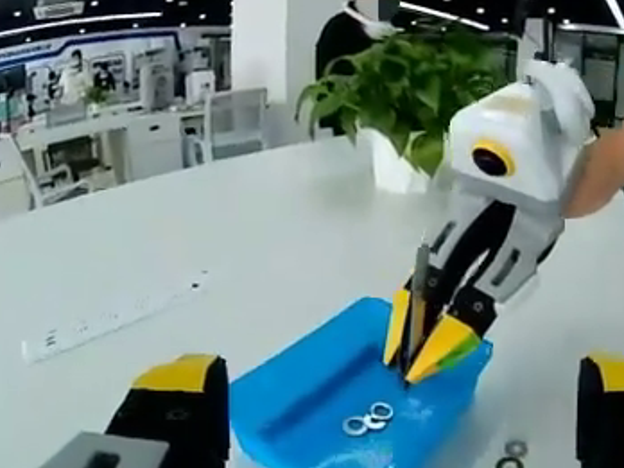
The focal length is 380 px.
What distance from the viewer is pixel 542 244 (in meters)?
0.190

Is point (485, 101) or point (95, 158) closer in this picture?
point (485, 101)

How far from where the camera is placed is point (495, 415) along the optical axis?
24.0 cm

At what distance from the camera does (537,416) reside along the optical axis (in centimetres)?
22.7

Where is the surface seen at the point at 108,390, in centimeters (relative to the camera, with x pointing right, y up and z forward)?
(-19.0, -14.1, 28.6)

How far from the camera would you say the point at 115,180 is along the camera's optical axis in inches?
111.69

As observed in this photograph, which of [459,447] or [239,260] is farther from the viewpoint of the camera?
[239,260]

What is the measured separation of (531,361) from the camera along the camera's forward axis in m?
0.283

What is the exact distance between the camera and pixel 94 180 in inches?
111.72

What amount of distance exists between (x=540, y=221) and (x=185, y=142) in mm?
2714

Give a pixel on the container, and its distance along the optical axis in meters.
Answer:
(305,450), 0.235 meters

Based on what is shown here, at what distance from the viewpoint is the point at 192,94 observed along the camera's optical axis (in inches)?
129.24

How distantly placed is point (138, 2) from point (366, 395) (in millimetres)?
6554

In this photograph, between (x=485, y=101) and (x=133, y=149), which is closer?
(x=485, y=101)

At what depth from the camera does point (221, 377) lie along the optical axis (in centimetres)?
11.1

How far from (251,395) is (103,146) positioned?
3.525 m

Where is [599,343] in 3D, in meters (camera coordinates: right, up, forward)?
(0.267, -0.117, 0.277)

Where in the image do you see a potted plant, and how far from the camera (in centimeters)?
(400, 92), 60.2 centimeters

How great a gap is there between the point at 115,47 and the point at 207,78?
10.278 ft
